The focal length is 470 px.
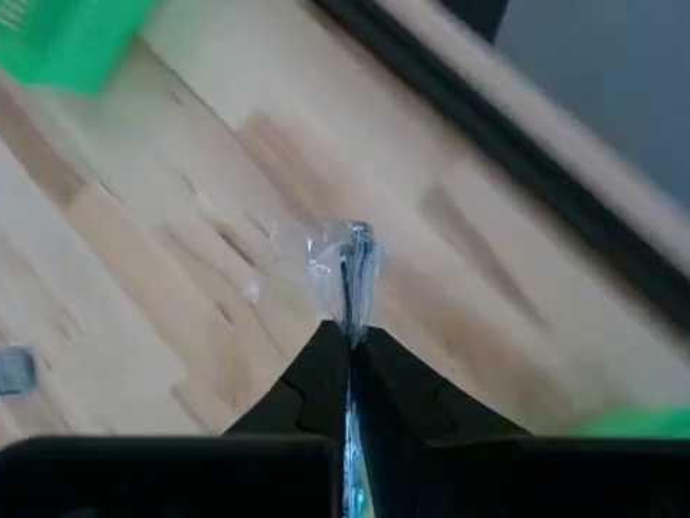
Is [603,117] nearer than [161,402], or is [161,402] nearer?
[603,117]

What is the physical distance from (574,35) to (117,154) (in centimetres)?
30.3

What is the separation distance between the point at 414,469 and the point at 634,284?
0.25 m

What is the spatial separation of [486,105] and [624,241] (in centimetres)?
10.6

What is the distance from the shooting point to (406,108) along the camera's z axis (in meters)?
0.29

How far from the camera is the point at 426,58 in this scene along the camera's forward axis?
280mm

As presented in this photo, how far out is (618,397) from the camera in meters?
0.27

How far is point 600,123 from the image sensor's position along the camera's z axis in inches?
10.93

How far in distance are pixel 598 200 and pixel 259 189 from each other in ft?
0.65

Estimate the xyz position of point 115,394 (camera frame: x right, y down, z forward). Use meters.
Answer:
(-0.160, 0.094, 0.310)

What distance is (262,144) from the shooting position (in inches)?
11.92

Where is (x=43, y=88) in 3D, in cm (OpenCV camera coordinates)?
(-22.7, -12.9, 33.1)

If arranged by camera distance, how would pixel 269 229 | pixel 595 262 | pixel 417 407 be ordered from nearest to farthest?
1. pixel 417 407
2. pixel 595 262
3. pixel 269 229

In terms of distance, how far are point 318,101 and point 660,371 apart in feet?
0.82

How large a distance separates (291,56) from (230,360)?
202 mm

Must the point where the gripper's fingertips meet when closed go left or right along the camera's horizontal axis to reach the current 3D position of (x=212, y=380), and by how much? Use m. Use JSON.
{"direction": "left", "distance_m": 0.089}

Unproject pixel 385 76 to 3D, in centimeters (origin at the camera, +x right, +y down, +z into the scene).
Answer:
(2.5, -11.3, 29.2)

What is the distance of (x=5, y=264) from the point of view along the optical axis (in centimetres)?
32.9

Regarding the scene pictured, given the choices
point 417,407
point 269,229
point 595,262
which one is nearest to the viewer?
point 417,407

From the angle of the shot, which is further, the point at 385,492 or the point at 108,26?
the point at 108,26

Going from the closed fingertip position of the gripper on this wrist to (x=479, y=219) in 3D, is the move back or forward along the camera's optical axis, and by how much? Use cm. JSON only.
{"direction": "forward", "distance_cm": 17.1}

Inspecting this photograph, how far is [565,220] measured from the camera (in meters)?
0.27

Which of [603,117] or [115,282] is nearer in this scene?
[603,117]

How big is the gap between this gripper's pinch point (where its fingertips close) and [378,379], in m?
0.03

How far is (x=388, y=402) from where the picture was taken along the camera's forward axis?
2.85 inches

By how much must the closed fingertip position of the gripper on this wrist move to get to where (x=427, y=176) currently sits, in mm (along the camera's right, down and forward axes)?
(48, -69, 176)

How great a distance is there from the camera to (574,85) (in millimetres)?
280
